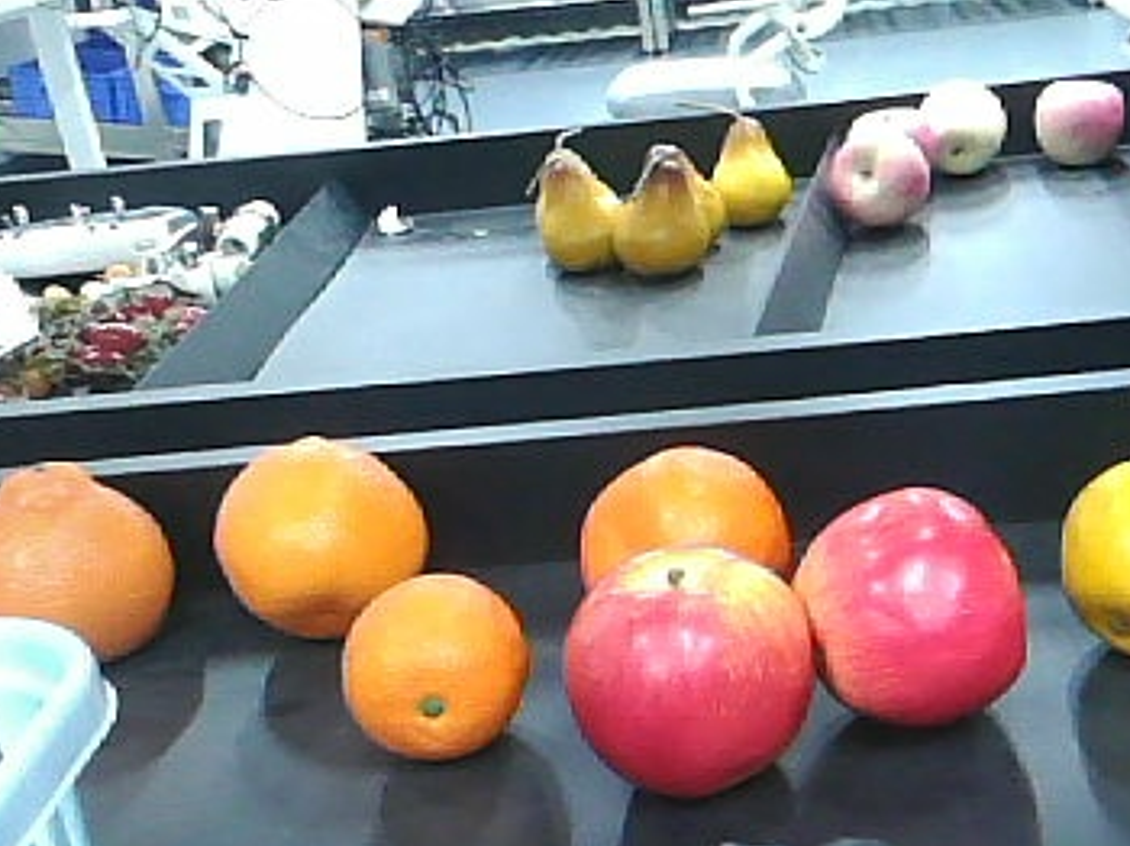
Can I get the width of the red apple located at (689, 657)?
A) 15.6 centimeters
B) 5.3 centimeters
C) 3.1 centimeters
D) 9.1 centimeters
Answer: D
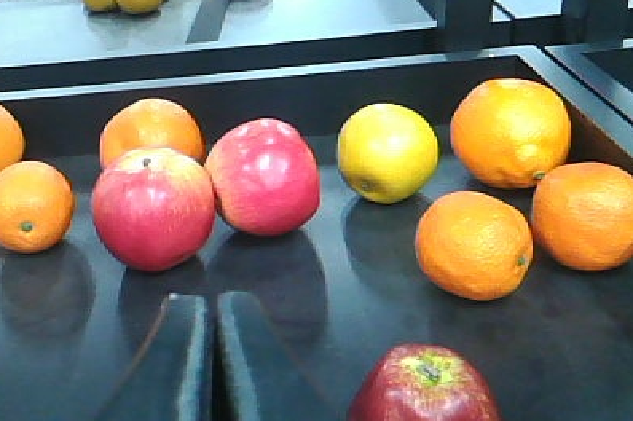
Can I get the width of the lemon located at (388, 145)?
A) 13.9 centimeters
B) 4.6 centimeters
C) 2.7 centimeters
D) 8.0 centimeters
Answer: D
